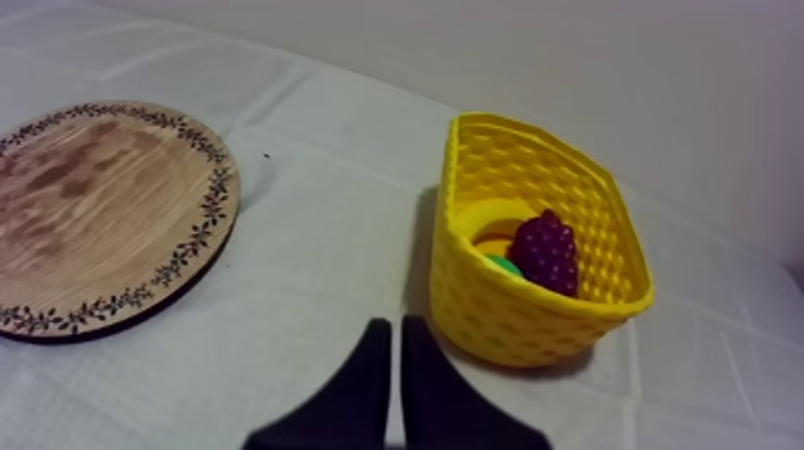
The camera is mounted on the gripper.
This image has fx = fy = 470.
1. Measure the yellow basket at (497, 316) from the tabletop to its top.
0.104 m.
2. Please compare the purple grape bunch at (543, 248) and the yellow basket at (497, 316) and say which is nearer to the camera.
The yellow basket.
